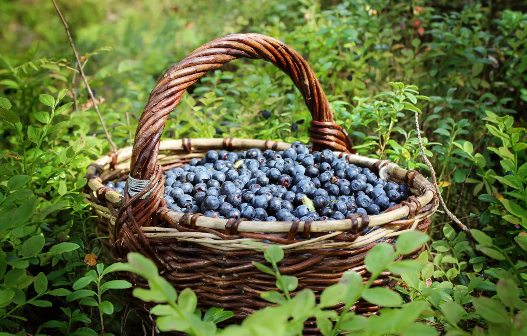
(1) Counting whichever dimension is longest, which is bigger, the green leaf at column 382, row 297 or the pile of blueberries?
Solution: The pile of blueberries
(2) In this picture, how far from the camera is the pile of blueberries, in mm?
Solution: About 390 mm
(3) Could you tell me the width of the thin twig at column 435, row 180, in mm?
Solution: About 4 mm
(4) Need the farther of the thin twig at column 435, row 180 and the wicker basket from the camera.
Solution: The thin twig
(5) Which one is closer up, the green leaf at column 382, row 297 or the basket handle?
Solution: The green leaf
